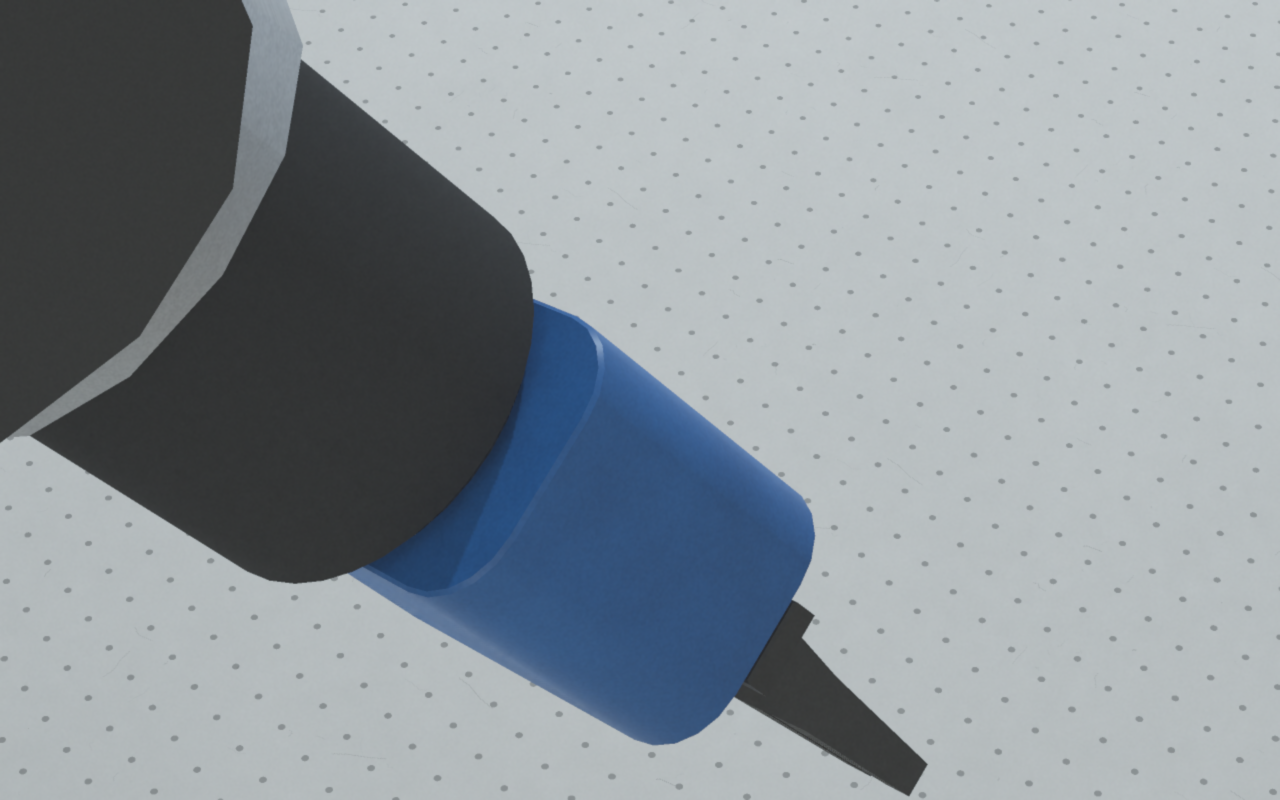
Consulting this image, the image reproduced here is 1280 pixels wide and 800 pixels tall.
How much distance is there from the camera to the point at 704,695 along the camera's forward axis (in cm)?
45.3

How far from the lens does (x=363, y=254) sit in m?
0.403

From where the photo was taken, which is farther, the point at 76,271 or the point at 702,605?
the point at 702,605

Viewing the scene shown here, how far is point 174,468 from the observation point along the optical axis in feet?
1.335

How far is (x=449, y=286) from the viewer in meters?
0.417

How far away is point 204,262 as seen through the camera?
37.5cm

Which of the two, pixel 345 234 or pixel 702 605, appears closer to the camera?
pixel 345 234

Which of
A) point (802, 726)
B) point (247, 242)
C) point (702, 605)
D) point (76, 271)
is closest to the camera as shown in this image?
point (76, 271)

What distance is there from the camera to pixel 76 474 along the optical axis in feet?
2.970

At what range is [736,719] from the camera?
83.5cm

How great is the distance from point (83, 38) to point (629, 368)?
12.4 centimetres

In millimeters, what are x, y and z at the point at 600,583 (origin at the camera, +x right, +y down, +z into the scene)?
(-6, 27, 432)

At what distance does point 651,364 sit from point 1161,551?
175 millimetres

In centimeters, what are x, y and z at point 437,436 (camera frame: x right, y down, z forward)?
(-2.9, 0.5, 41.8)

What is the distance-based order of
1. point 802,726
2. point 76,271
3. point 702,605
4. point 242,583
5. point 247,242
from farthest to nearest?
1. point 242,583
2. point 802,726
3. point 702,605
4. point 247,242
5. point 76,271

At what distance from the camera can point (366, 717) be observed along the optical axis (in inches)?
32.92

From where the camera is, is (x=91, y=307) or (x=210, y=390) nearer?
(x=91, y=307)

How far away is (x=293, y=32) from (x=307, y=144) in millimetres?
16

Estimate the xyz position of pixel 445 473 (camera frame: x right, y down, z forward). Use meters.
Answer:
(-0.028, 0.011, 0.422)

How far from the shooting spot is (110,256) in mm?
353

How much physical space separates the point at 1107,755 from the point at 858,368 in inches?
6.70

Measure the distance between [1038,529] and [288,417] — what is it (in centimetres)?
51.5

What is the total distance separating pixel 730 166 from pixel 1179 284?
0.160 metres
